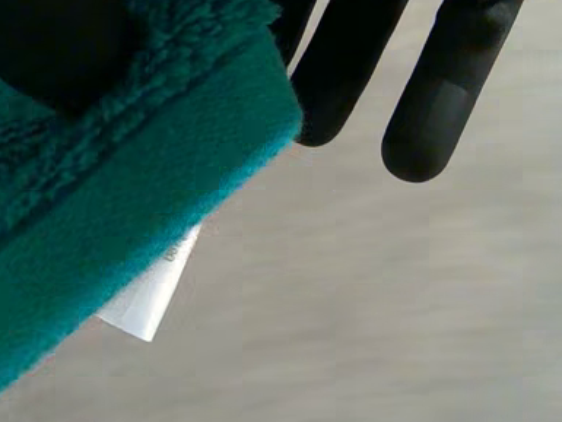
<question>What distance is pixel (x=47, y=421) from the camera at?</question>
<answer>49.9cm</answer>
<question>Pixel (x=372, y=229) is how far from pixel (x=47, y=421)?</question>
<answer>32.4cm</answer>
<question>In the actual world, pixel (x=299, y=327) is how far from pixel (x=473, y=232)?</question>
<answer>16.2cm</answer>
<question>I want to know how far pixel (x=540, y=57) is from the camera.</question>
<answer>45.0cm</answer>
<question>So how far is pixel (x=251, y=333) from pixel (x=530, y=285)?</question>
<answer>23.2cm</answer>
